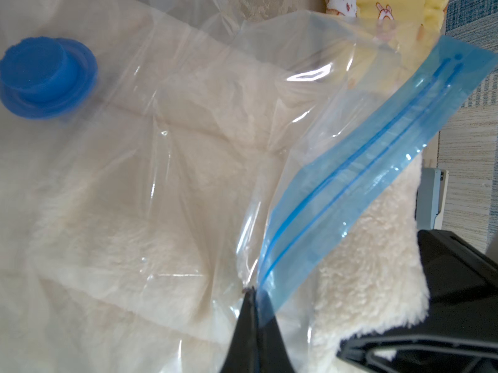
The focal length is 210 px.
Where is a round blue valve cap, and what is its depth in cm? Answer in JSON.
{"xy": [48, 69], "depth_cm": 12.7}
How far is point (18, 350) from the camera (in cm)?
13.1
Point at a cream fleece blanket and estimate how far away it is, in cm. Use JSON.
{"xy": [83, 171], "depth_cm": 13.2}
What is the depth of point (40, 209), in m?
0.13
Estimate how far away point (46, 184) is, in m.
0.13
